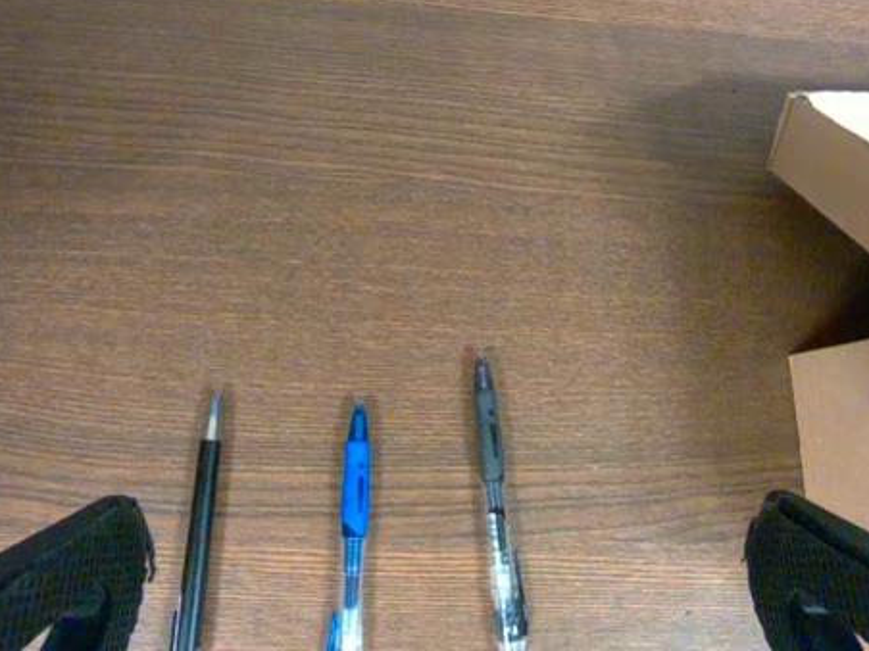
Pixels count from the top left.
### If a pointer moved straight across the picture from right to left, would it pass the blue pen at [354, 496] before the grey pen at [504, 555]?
No.

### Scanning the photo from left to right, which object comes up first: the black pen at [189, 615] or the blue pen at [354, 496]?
The black pen.

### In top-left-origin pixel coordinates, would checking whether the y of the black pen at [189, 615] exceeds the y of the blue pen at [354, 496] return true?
Yes.

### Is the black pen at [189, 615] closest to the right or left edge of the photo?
Left.

